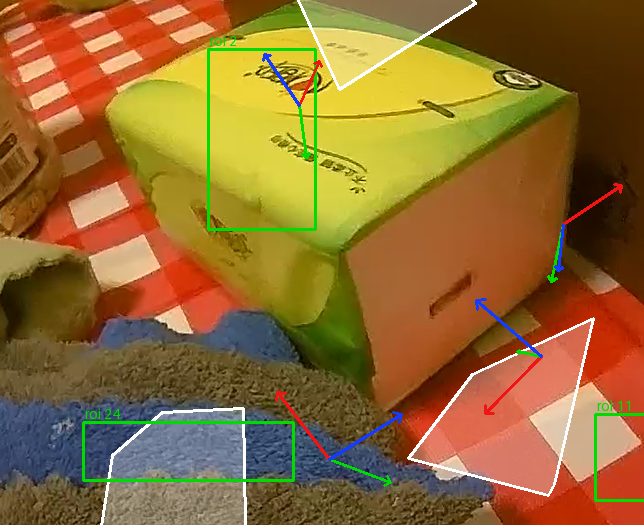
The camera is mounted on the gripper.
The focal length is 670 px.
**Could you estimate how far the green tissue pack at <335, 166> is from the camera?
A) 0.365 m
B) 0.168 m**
B

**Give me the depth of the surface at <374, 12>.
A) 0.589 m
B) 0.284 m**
B

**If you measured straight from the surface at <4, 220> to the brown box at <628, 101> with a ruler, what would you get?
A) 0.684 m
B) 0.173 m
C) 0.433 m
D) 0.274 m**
D

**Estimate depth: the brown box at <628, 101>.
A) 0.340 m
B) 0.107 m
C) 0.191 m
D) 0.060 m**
C

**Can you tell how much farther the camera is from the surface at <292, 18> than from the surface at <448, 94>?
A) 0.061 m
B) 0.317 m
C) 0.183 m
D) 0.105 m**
A

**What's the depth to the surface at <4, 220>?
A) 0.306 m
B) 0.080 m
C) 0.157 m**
A

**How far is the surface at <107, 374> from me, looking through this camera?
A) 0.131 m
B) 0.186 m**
B

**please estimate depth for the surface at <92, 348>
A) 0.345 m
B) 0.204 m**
B

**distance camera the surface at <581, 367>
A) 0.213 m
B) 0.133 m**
A

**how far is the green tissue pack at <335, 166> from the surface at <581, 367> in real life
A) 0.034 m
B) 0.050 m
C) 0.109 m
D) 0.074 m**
C

